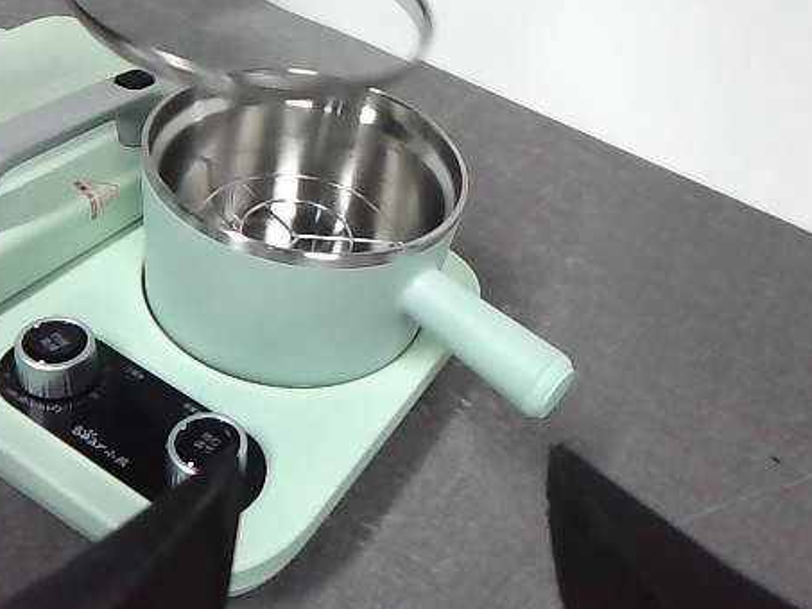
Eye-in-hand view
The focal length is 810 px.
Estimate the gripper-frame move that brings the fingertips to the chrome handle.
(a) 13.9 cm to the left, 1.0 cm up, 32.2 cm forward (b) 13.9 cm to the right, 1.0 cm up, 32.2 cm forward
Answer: (a)
